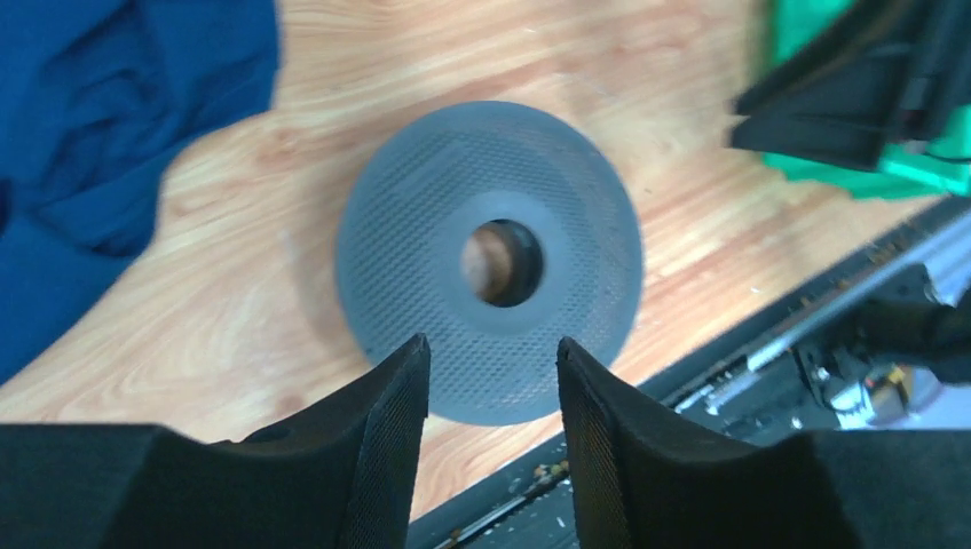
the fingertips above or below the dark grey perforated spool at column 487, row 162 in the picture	below
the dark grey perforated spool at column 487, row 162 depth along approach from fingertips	6.5 in
